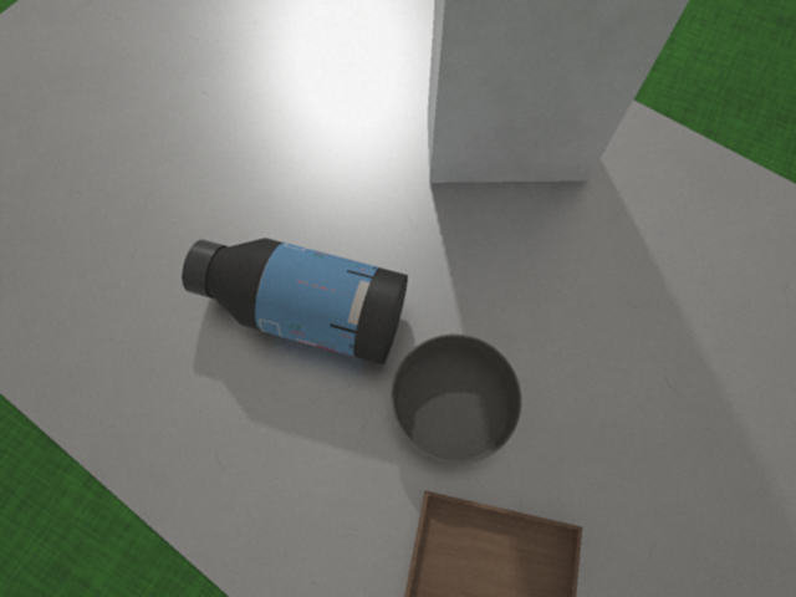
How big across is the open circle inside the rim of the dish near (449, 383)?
Approx. 6.3 cm.
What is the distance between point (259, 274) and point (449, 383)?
Approx. 11.6 cm.
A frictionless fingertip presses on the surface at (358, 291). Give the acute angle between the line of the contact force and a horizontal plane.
Approx. 87 degrees.
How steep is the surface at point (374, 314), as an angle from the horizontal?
Approx. 18 degrees.
